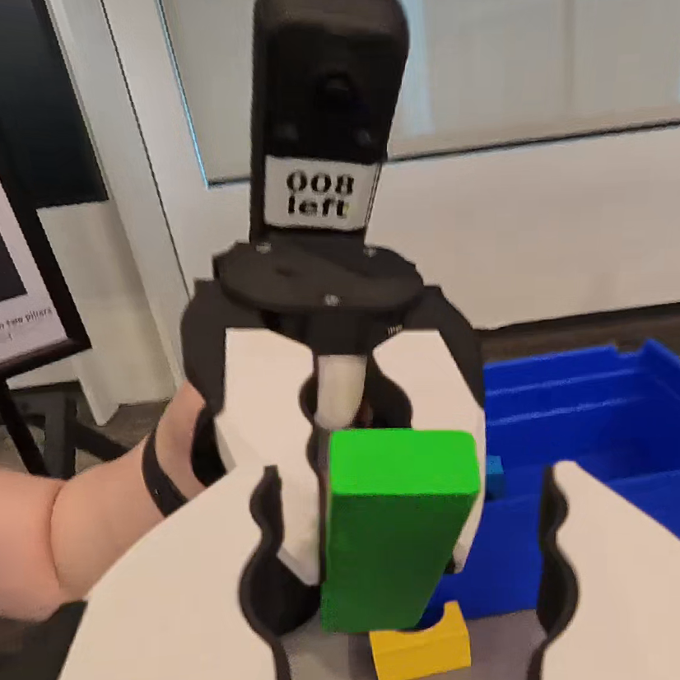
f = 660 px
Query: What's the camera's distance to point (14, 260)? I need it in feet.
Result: 3.1 feet
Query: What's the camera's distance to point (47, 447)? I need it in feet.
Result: 5.3 feet
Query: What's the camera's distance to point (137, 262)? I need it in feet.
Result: 8.8 feet
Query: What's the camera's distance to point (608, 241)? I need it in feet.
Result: 9.6 feet
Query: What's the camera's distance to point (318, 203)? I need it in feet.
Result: 0.9 feet
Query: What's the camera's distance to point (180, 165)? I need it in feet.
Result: 9.6 feet
